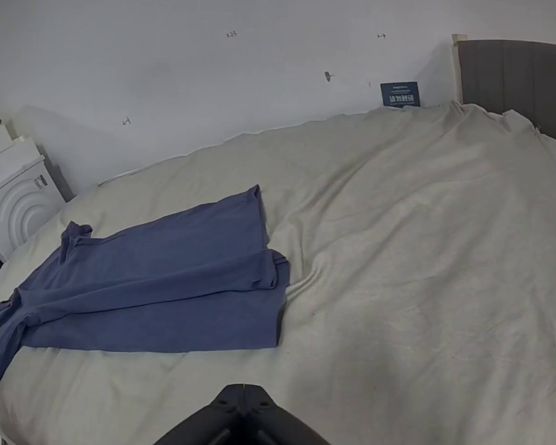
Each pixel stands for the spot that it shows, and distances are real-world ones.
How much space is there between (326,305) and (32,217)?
154.5cm

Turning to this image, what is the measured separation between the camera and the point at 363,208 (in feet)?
1.234

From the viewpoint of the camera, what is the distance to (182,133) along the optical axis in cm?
119.5

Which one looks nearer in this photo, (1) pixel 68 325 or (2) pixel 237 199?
(1) pixel 68 325

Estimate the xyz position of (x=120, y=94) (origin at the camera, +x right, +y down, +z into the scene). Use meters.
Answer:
(-0.749, -0.679, 1.085)

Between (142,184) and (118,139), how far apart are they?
62.1 centimetres

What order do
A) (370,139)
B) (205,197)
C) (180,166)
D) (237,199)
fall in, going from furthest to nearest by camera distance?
(180,166) → (370,139) → (205,197) → (237,199)

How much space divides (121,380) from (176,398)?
0.077 metres

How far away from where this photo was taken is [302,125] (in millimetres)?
985

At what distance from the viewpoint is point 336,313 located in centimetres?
23.7

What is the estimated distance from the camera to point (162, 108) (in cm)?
112.9

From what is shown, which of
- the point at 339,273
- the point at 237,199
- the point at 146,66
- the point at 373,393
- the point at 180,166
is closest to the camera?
the point at 373,393

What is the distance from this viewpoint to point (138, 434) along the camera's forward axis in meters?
0.156

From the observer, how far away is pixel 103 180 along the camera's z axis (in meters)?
1.333

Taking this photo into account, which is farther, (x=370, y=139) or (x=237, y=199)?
(x=370, y=139)

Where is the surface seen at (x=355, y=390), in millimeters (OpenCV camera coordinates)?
(63, 124, 169)

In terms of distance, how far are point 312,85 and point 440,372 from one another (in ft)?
3.747

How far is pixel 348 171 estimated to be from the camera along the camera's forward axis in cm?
47.8

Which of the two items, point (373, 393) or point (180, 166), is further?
point (180, 166)

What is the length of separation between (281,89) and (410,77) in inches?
22.56

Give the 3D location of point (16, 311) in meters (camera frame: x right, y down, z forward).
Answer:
(-0.573, 0.167, 0.360)

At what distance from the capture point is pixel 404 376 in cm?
16.8

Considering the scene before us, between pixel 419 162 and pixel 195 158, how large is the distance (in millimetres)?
750
